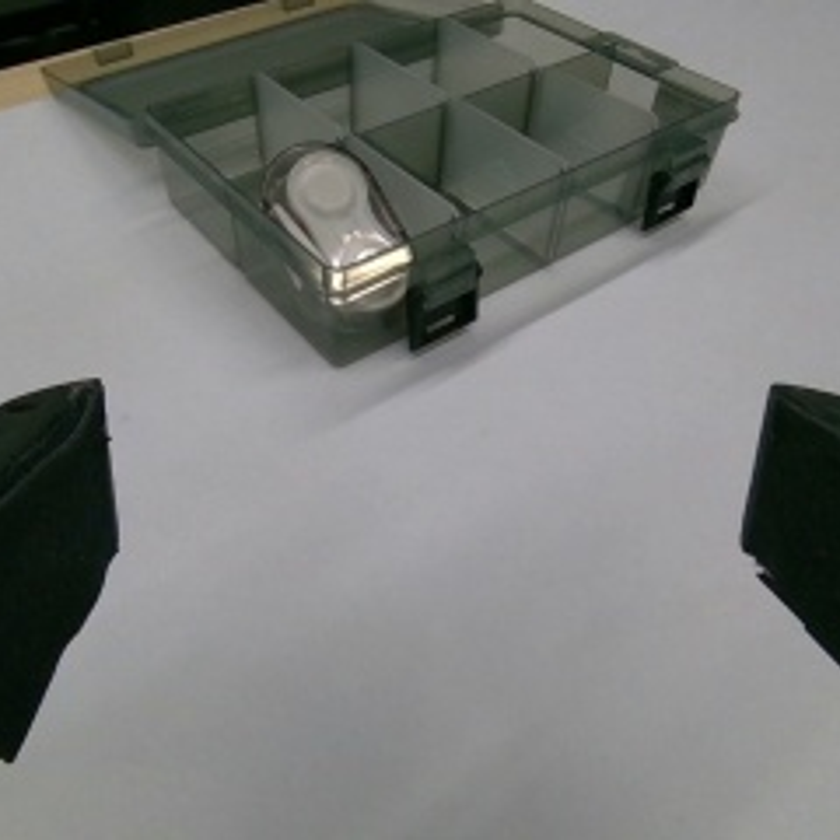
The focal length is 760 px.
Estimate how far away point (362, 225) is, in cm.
24.1
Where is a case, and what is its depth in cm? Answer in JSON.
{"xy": [488, 155], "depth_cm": 28.5}
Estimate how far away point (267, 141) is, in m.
0.32
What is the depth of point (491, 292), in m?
0.28
